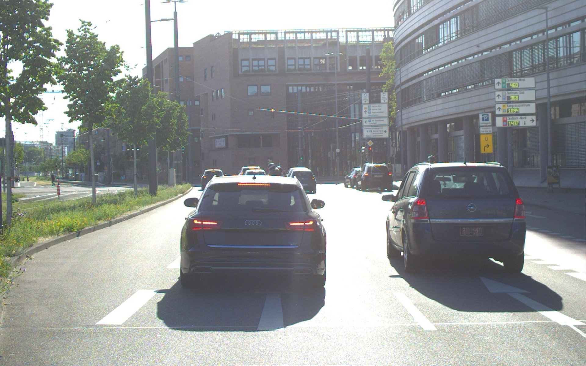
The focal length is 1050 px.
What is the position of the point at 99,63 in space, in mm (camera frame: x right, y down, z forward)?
(-6215, -3722, 33863)

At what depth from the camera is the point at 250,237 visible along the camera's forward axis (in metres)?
12.1

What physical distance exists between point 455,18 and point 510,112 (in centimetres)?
2026

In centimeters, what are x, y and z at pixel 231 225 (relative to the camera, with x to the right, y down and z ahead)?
(-68, 53, 1203)

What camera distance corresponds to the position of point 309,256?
12.1m

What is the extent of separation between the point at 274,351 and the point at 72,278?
21.6 ft

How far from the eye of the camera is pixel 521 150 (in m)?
58.5

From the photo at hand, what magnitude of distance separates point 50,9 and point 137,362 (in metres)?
15.5

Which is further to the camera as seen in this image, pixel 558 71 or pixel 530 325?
pixel 558 71

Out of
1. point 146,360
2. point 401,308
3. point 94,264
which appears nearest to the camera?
point 146,360

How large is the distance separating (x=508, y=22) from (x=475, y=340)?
48.7m

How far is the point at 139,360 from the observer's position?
8443mm

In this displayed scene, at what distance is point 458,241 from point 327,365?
6317 millimetres

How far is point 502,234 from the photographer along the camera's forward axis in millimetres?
14222

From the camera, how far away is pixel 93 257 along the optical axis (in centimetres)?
1816

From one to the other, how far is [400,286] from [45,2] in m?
12.4

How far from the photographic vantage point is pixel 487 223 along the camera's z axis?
46.9 feet

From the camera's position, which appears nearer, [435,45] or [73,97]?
[73,97]

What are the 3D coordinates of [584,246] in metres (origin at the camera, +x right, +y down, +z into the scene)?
(5.70, 1.31, 20.34)

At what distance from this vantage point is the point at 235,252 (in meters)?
12.0

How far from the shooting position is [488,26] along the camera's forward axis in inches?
2355

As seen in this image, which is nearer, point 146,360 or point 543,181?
point 146,360

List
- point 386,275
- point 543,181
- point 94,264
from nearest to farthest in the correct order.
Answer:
point 386,275 < point 94,264 < point 543,181
